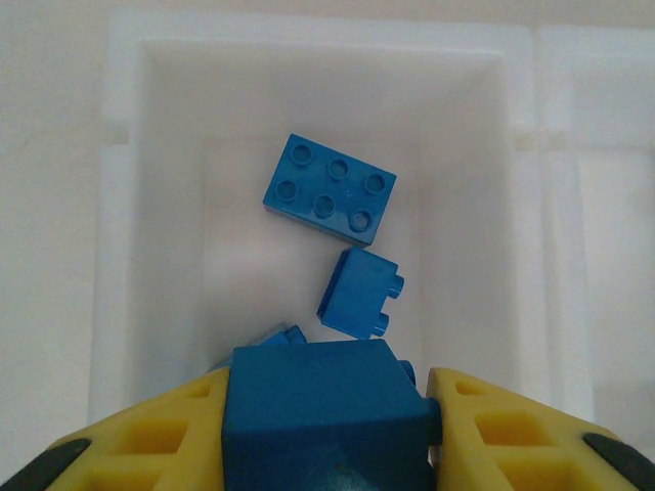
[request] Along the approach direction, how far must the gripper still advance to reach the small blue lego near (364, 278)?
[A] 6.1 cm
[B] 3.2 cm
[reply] [A]
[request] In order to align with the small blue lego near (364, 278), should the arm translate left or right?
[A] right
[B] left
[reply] [A]
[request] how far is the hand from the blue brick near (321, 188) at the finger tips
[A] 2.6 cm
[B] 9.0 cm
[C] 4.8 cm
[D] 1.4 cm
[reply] [B]
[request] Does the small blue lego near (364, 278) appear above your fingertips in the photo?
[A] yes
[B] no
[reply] [A]
